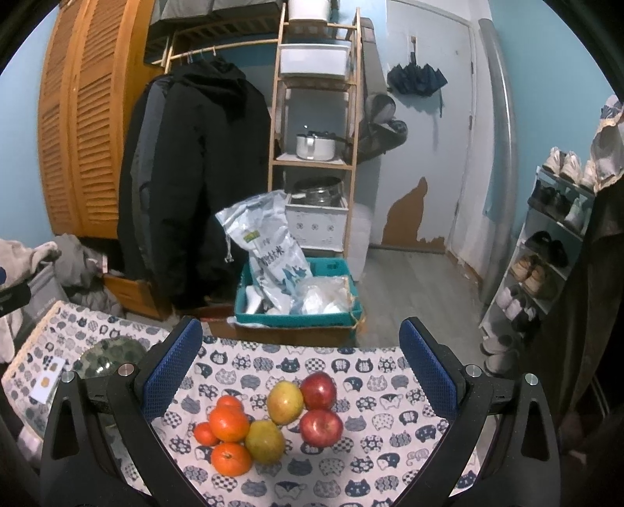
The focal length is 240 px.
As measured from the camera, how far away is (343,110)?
0.933m

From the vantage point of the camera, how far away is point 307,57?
0.575 m

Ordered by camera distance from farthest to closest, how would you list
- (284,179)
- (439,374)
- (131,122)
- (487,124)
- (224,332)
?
(487,124) > (284,179) > (224,332) > (131,122) > (439,374)

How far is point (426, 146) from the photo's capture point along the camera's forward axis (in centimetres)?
137.8

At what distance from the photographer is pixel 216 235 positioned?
710 mm

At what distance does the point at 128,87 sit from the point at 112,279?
83.9 cm

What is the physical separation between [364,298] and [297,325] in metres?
0.723

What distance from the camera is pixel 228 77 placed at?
0.612 m

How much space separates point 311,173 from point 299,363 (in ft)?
2.712

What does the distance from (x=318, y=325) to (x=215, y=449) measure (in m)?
0.428

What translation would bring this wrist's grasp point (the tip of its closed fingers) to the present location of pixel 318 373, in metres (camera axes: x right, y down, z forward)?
(0.030, 0.180, 0.262)

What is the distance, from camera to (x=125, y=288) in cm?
88.7

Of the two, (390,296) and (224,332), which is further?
(390,296)

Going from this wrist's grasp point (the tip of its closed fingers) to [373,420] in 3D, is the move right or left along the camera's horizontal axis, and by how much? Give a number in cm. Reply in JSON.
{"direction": "right", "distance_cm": 13.3}

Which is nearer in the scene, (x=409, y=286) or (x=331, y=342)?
(x=331, y=342)

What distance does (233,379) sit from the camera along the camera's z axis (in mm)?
419

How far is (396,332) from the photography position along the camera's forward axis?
40.47 inches

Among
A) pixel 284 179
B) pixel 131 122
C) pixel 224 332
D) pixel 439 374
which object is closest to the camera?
pixel 439 374

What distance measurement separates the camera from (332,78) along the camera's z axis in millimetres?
641

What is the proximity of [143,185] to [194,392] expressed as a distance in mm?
580

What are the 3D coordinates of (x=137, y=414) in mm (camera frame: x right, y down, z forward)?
(-48, 47, 45)

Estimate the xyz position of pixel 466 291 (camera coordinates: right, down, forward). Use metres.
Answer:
(1.085, 0.255, 1.299)

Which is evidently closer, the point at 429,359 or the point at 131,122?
the point at 429,359

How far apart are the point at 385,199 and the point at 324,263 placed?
990 mm

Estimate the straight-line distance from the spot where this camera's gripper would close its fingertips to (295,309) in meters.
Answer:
0.555

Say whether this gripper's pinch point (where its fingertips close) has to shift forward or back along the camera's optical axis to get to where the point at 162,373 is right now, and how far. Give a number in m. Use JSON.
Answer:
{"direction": "back", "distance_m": 0.062}

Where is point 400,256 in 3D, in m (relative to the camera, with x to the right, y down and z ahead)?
(0.733, 0.033, 1.677)
